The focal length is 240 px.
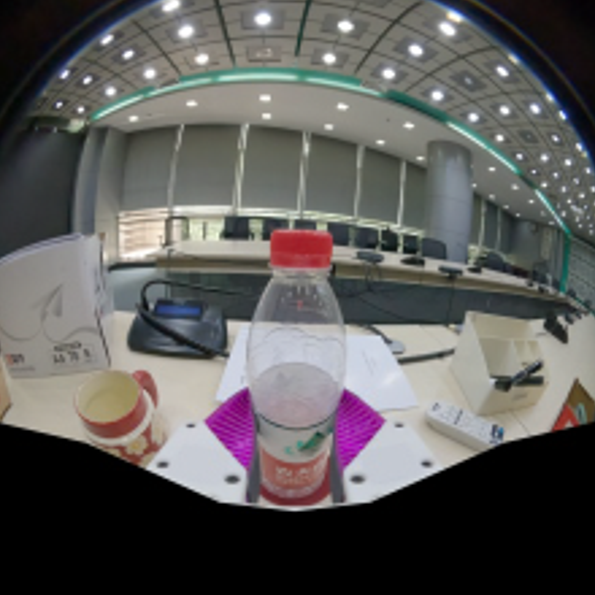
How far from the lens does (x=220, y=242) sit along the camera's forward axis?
6.947ft

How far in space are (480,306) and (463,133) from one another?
3.099 m

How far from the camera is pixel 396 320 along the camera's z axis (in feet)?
5.905

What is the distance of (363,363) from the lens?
390 millimetres

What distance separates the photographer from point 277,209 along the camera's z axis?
473.9cm

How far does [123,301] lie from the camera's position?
237.6 cm

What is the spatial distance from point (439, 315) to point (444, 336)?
4.944 ft

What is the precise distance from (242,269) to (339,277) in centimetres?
65.4

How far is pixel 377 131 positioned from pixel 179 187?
415.2cm

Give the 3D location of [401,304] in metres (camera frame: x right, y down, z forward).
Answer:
(0.818, 0.054, 1.734)

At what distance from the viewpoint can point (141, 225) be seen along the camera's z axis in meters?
4.035

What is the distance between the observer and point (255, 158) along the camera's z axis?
4.247 meters

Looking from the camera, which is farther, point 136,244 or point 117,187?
point 136,244

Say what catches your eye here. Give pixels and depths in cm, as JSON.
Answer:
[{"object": "table", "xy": [423, 379], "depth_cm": 35.8}, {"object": "cup", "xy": [117, 409], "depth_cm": 13.4}]

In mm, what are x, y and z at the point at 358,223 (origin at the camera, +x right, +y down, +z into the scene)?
(1436, -1752, 5263)

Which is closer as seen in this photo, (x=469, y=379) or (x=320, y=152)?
(x=469, y=379)

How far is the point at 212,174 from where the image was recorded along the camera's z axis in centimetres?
413.1

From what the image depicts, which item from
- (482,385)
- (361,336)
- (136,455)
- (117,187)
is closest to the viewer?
(136,455)
